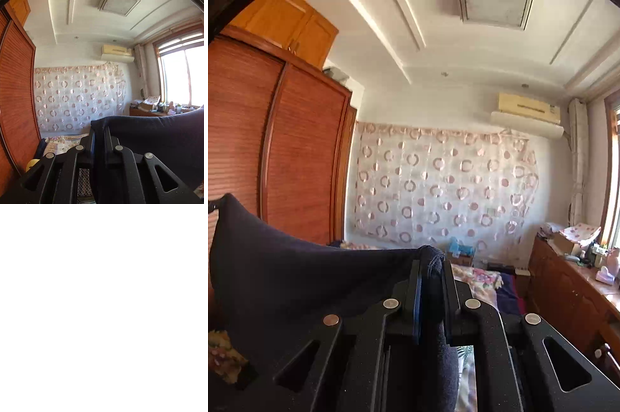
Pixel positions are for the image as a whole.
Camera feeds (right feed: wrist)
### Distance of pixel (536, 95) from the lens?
1.821 m

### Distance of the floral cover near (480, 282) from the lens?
1.396 m

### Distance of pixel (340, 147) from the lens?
1.541 m

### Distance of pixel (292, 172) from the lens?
1.079 m

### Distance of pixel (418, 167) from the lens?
2.347 m

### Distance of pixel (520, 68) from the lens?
1.467 m

